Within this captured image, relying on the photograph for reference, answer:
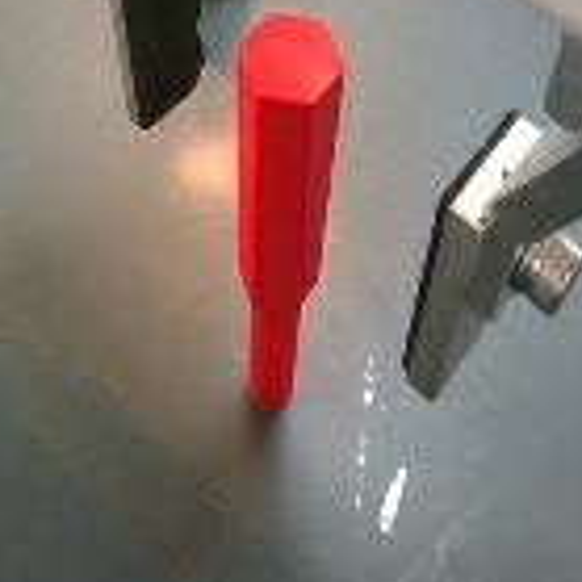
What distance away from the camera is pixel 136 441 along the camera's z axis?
0.611 feet

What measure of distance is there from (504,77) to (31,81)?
0.203 meters

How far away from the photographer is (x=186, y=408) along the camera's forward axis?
210 millimetres

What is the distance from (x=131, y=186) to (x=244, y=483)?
0.337 ft

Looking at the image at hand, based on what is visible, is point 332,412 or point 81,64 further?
point 81,64

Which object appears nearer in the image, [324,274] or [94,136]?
[324,274]

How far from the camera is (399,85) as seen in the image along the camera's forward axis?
11.29 inches

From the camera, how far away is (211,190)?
0.253m

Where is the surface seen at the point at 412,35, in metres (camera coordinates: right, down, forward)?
(0.054, -0.086, 0.302)

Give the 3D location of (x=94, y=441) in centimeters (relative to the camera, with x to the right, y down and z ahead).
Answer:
(-5.5, 3.1, 17.6)

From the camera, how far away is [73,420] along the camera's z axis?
0.179m

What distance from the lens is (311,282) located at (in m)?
0.174

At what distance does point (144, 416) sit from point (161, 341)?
0.073 feet

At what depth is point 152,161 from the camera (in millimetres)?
258

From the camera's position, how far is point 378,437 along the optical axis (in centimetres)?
21.0

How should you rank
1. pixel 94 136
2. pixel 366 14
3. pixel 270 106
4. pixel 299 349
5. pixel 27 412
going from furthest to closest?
pixel 366 14 → pixel 94 136 → pixel 299 349 → pixel 27 412 → pixel 270 106

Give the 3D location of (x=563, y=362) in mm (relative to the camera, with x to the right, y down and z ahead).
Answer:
(93, 19, 228)

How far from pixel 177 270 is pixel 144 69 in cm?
8.4

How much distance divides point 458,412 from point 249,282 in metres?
0.086

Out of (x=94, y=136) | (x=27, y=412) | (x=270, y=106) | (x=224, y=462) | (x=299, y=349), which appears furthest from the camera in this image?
(x=94, y=136)

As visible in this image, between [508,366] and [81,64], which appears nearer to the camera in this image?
[508,366]

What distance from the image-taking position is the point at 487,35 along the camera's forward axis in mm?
305

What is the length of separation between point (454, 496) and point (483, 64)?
0.157 meters
